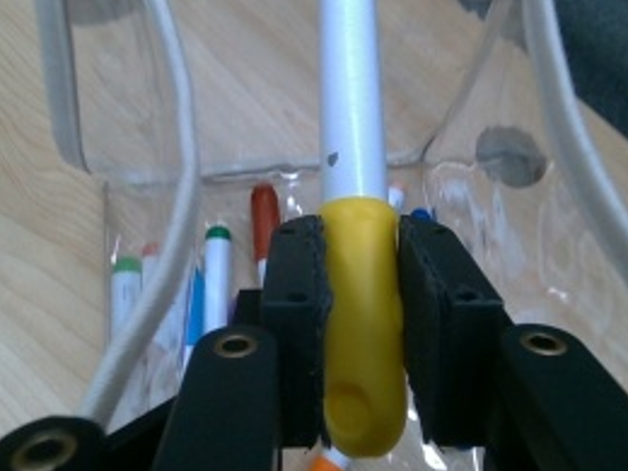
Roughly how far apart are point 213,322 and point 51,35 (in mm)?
155

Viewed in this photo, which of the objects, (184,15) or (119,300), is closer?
(119,300)

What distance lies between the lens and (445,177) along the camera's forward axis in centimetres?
34.5

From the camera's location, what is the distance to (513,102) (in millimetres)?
379

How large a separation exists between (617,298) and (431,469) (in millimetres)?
165

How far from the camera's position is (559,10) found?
134.0cm

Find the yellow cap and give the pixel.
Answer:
(361,322)

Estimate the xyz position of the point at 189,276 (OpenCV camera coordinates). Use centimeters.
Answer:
(-6.7, 2.2, 28.5)

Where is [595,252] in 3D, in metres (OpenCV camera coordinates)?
(0.184, 0.011, 0.342)

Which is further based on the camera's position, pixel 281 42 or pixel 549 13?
pixel 281 42

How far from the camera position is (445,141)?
34.2cm

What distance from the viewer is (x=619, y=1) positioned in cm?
139.2

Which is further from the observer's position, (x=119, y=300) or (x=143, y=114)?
(x=143, y=114)

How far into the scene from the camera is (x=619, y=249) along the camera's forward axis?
10.7cm

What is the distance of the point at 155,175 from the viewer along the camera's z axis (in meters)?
0.307

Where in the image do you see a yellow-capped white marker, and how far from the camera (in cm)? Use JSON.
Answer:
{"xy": [353, 163], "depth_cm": 10.1}

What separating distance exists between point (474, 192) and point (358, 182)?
0.265 m

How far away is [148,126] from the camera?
32.0 cm

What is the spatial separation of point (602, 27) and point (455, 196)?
1305 millimetres
